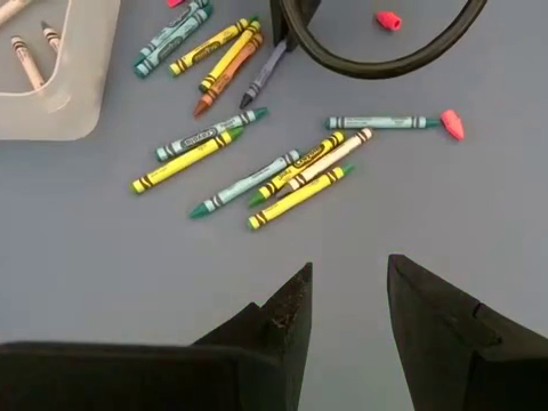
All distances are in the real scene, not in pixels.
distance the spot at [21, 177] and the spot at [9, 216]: 2.9 centimeters
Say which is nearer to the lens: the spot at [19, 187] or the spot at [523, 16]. The spot at [19, 187]
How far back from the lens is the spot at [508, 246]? 25.8 centimeters
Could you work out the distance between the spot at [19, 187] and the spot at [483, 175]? 34.3 centimeters
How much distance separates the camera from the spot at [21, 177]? 27.8 centimeters
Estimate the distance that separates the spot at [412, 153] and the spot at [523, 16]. 19.3 centimeters
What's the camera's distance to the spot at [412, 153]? 28.2 centimeters
